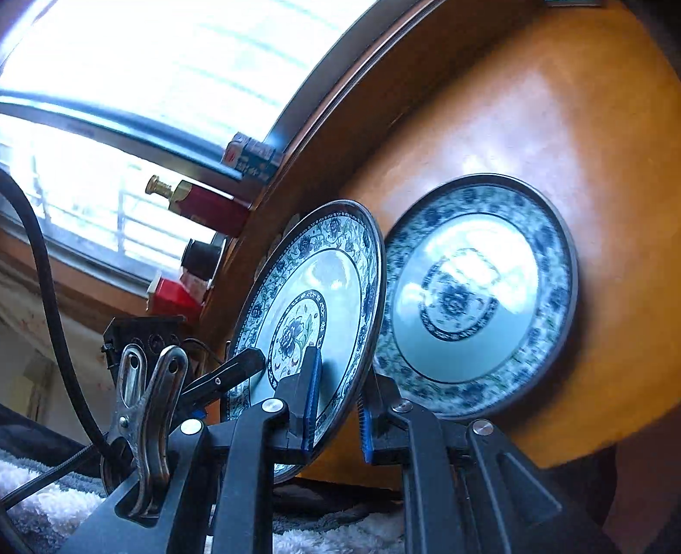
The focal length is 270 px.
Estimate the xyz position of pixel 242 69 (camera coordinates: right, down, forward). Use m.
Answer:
(-0.209, -0.453, 0.420)

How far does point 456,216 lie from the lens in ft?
0.651

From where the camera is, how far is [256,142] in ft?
1.348

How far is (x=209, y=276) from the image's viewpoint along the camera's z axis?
63.3cm

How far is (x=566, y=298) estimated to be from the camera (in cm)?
11.0

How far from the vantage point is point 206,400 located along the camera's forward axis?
172 millimetres

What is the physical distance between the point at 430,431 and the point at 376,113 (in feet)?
1.259

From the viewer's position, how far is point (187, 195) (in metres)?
0.453

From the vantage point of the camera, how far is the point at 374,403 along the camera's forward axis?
8.1cm

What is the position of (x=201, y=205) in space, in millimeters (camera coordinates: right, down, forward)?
(-276, -146, 469)

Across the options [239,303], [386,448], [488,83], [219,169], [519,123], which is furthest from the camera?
[239,303]

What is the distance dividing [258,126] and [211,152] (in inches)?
5.35

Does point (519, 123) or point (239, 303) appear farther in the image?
point (239, 303)

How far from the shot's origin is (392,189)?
29.7 centimetres

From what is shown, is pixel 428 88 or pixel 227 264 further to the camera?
pixel 227 264

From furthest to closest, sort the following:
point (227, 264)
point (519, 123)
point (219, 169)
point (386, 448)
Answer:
point (227, 264) > point (219, 169) > point (519, 123) > point (386, 448)

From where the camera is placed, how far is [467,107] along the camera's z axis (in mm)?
224

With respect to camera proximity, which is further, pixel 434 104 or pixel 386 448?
pixel 434 104

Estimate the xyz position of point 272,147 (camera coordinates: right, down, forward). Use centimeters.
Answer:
(-12.8, -24.7, 45.4)

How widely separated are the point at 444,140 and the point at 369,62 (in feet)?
0.532

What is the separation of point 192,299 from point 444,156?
0.850m

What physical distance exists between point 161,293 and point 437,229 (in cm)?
86.0

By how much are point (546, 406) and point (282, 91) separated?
0.650 m
